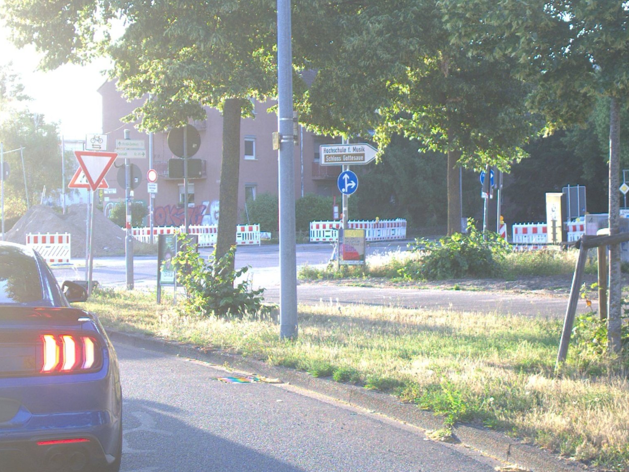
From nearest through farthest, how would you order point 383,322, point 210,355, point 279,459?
point 279,459 < point 210,355 < point 383,322

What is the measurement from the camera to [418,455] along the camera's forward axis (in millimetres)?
8872

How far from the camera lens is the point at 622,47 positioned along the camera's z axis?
11.6 m

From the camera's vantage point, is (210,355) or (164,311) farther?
(164,311)

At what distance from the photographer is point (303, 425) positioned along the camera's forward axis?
34.0 feet

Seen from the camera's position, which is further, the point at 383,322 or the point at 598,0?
the point at 383,322

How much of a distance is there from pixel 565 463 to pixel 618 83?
446cm

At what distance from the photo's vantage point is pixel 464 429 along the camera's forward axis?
958cm

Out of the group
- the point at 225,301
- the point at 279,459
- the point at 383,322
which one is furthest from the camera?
the point at 225,301

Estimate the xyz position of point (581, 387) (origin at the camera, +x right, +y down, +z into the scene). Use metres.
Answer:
(2.07, 1.16, 10.94)

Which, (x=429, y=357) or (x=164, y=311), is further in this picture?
(x=164, y=311)

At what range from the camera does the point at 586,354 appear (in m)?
12.3

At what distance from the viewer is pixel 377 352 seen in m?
14.0

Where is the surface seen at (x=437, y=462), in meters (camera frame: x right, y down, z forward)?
(0.75, 1.38, 8.64)

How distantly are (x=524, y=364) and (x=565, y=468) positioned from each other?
4.77m

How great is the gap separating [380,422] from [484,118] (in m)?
22.0

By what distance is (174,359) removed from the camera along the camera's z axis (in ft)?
49.9

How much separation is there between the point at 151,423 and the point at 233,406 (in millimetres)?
1166

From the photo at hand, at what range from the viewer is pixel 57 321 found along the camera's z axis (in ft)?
22.3

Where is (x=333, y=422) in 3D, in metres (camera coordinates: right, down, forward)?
(0.14, 1.37, 10.49)

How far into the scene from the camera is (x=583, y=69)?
12144 millimetres

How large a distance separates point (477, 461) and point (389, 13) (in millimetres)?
10966

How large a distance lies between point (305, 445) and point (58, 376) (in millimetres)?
2737
